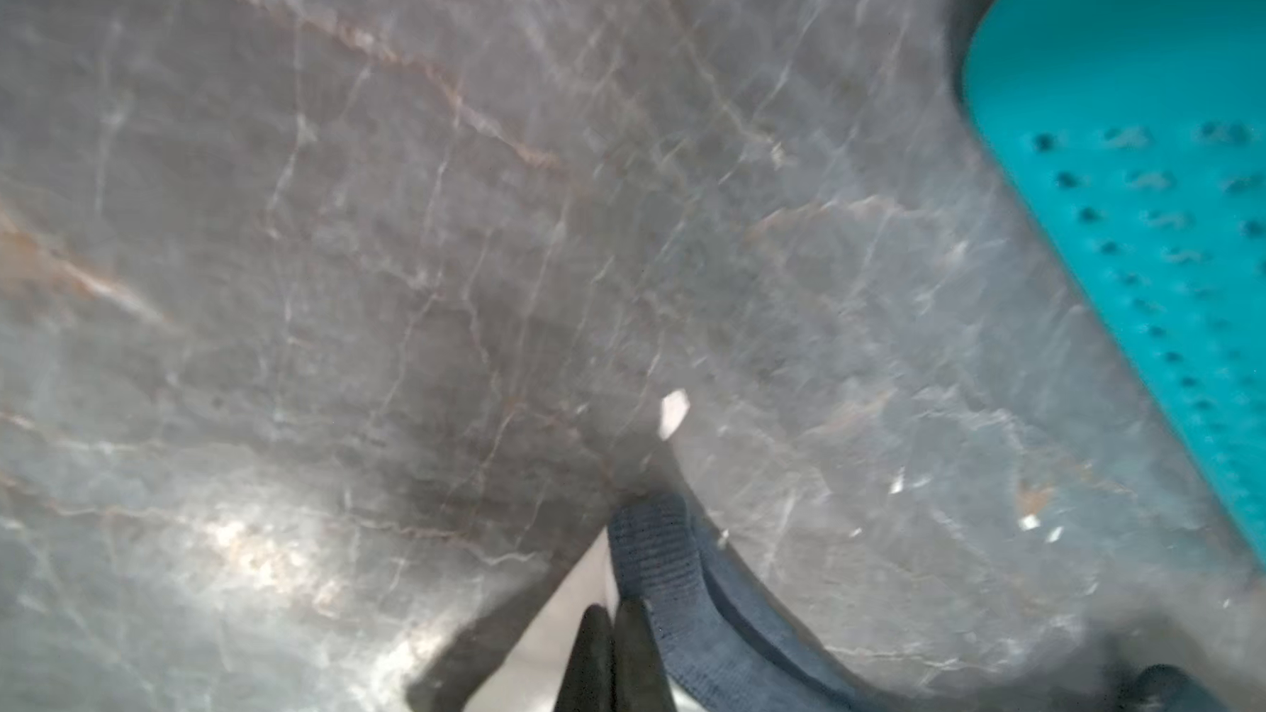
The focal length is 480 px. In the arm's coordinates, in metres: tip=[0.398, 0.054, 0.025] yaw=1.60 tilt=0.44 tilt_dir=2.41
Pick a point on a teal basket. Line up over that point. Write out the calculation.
Teal basket: at (1128, 79)
Where the gripper would land: (590, 598)
Error right in the image ~ 0.089 m
Error up in the image ~ 0.098 m
Image right, in the arm's axes = (cos(yaw), sin(yaw)) = (cos(1.60), sin(1.60)) = (-0.029, 1.000)
Image up, in the arm's axes = (-sin(yaw), cos(yaw)) = (-1.000, -0.029)
Move = error right * image right + error up * image up = 0.089 * (-0.029, 1.000) + 0.098 * (-1.000, -0.029) = (-0.101, 0.086) m
Goal = tip + move = (0.398, 0.054) + (-0.101, 0.086) = (0.297, 0.140) m
Length of the move = sqrt((-0.101)**2 + 0.086**2) = 0.133 m
Lined up before the move (within 0.02 m)? 0.133 >= 0.02, so no
